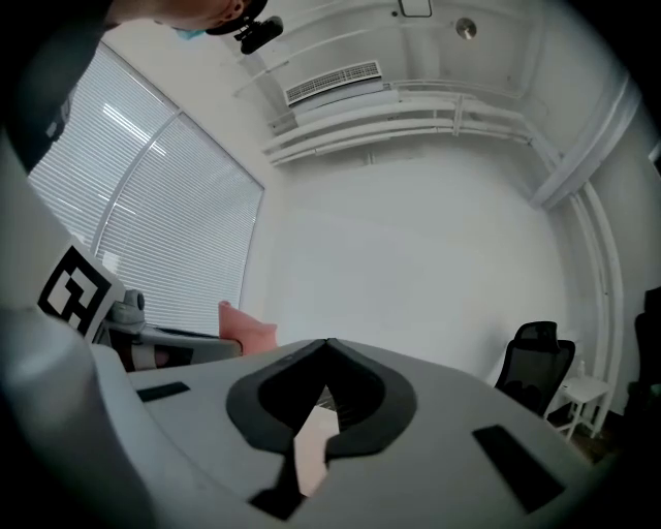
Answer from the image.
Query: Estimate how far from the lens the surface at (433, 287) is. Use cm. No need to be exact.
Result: 100cm from the camera.
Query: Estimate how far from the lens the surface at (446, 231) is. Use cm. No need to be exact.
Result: 106cm from the camera.
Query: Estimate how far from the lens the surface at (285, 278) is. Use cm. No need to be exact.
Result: 145cm from the camera.
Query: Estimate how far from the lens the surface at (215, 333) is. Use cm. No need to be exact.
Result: 99cm from the camera.
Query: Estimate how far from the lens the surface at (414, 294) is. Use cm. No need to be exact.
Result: 104cm from the camera.
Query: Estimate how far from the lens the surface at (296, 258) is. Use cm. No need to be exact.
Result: 146cm from the camera.
